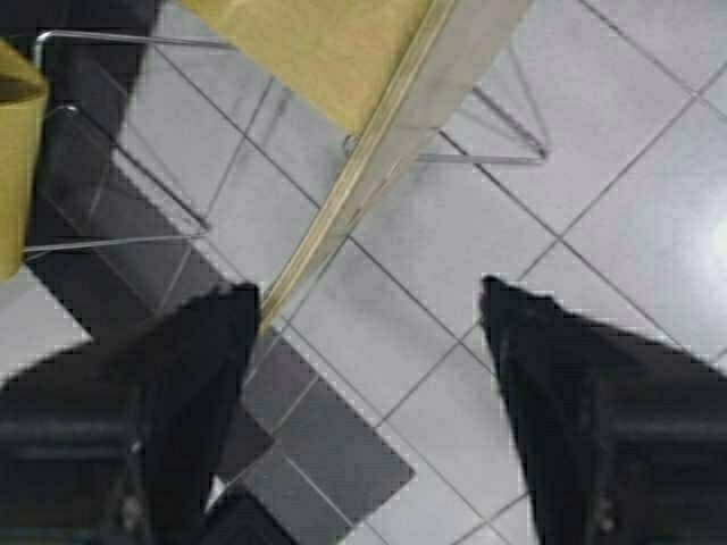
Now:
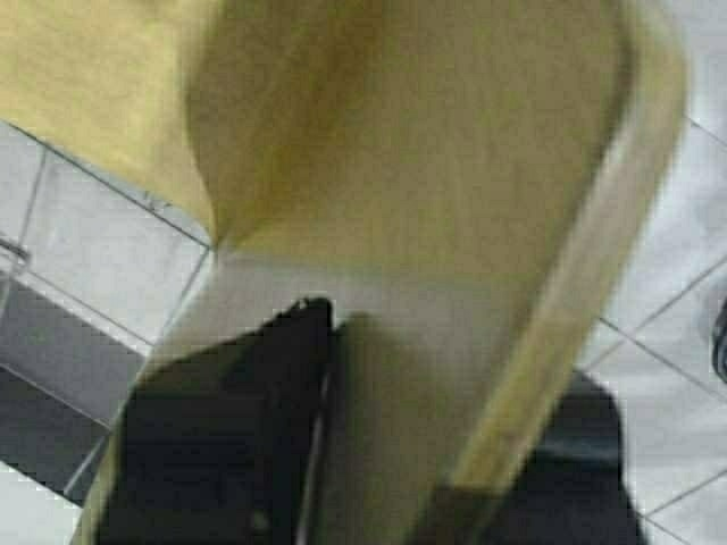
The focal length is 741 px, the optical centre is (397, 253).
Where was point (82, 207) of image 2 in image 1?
[269, 173]
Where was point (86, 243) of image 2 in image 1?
[267, 205]
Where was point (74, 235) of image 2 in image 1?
[259, 197]
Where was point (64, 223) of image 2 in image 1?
[253, 185]
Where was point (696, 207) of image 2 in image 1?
out of view
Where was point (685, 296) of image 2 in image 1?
out of view
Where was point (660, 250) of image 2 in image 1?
out of view
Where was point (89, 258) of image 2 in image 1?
[266, 218]
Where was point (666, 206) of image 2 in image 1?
out of view
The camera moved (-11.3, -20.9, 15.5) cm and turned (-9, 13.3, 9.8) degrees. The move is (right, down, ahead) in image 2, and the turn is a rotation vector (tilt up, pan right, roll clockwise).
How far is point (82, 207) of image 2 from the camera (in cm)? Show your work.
Same point in image 1: (269, 173)
Lens distortion: small
With the camera's turn undone = (269, 173) rotated by (9, -13.3, -9.8) degrees = (51, 83)
Parallax in y = 83 - 207 = -124 px
Pixels from centre = 83 - 253 = -170 px
Depth = (focal length · move down - pixels from centre · move ahead) / parallax = (741 · (-20.9) - (-170) · 15.5) / (-124) = (-15486.9 - (-2635)) / (-124) = -12851.9 / (-124) = 103.6 cm
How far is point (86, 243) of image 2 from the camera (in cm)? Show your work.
Same point in image 1: (267, 205)
Lens distortion: small
With the camera's turn undone = (267, 205) rotated by (9, -13.3, -9.8) degrees = (56, 119)
Parallax in y = 119 - 243 = -124 px
Pixels from centre = 119 - 253 = -134 px
Depth = (focal length · move down - pixels from centre · move ahead) / parallax = (741 · (-20.9) - (-134) · 15.5) / (-124) = (-15486.9 - (-2077)) / (-124) = -13409.9 / (-124) = 108.1 cm
